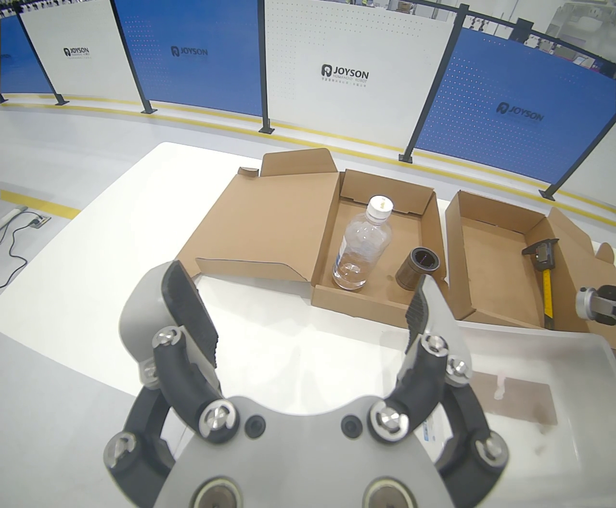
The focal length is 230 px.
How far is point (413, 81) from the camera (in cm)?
176.3
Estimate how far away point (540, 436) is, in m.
0.298
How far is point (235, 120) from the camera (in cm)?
243.5
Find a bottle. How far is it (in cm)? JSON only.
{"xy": [366, 238], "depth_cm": 31.7}
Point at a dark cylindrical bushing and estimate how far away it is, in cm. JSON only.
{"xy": [422, 260], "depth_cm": 40.0}
